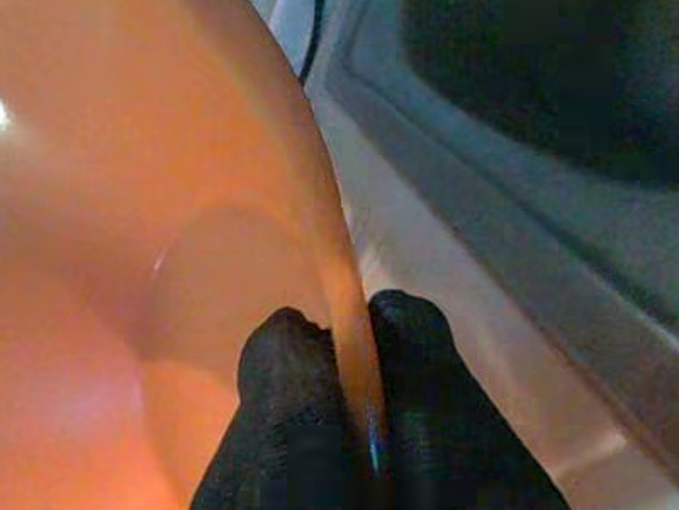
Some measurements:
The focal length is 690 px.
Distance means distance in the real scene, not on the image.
point 440,72 / point 552,378 distance: 8.0 inches.
point 360,349 / point 143,345 distance: 5.8 inches.
point 92,162 / point 255,441 distance: 5.4 inches.
depth reading for point 92,162: 7.2 inches.
estimated depth of point 143,345: 8.1 inches.
point 360,349 range from camera: 3.0 inches.
point 552,378 depth: 6.5 inches.
sensor-to-point 92,53 distance: 6.1 inches.
